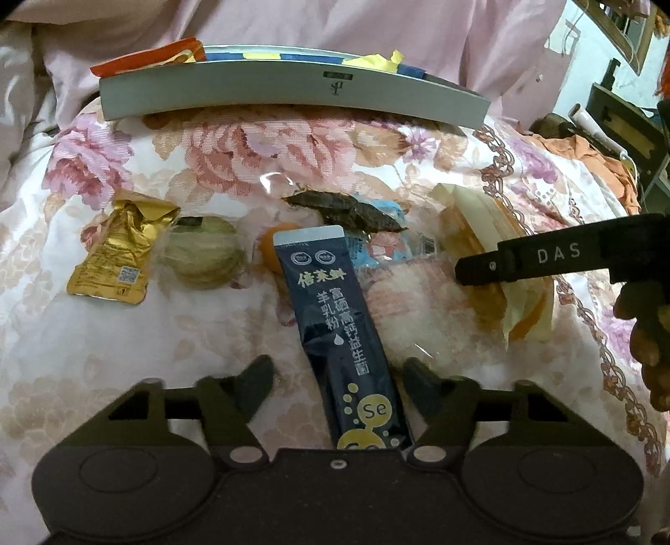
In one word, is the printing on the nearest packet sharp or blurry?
Sharp
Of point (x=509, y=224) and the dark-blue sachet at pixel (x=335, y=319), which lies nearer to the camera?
Between point (x=509, y=224) and the dark-blue sachet at pixel (x=335, y=319), the lens is nearest to the dark-blue sachet at pixel (x=335, y=319).
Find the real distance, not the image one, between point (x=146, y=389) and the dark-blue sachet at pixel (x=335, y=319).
The estimated distance from the dark-blue sachet at pixel (x=335, y=319) to point (x=146, y=389) is 101mm.
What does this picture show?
A black gripper is positioned around a dark blue sachet on a floral cloth, with several other wrapped items and a shallow grey box behind it.
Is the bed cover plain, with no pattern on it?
No, it has a pattern.
